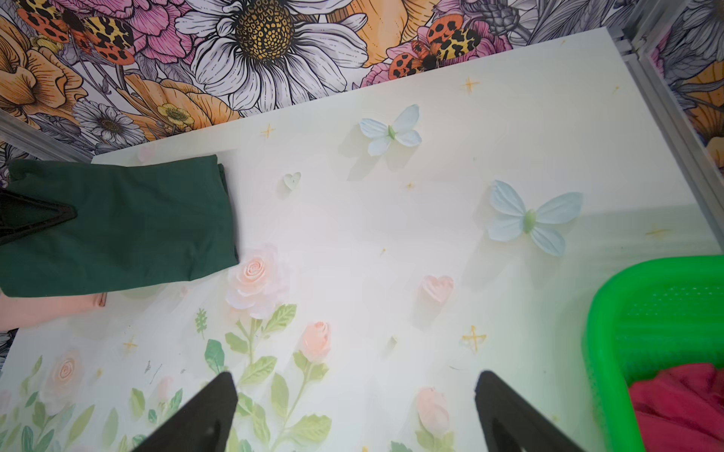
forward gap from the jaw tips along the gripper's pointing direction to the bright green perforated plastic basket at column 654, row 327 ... 126 mm.
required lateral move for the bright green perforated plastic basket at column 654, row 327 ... Right.
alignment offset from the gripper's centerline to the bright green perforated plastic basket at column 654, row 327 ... Right 294 mm, then down 98 mm.
